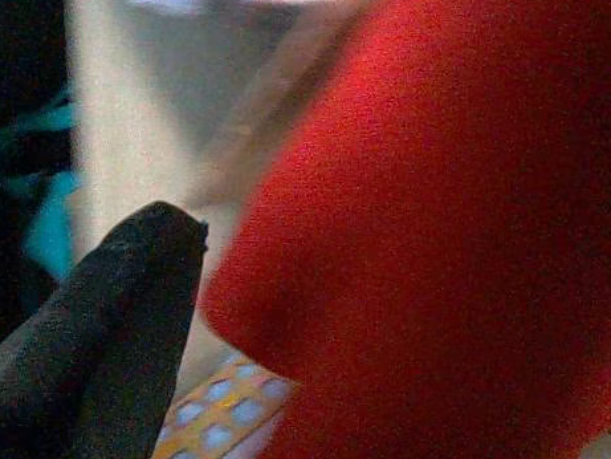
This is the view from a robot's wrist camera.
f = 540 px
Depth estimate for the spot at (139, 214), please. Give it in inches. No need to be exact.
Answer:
3 in
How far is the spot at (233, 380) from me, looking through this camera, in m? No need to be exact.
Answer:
0.60 m
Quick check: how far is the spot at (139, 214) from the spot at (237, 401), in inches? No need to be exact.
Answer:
21 in
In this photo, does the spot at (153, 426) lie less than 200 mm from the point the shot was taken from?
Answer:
Yes
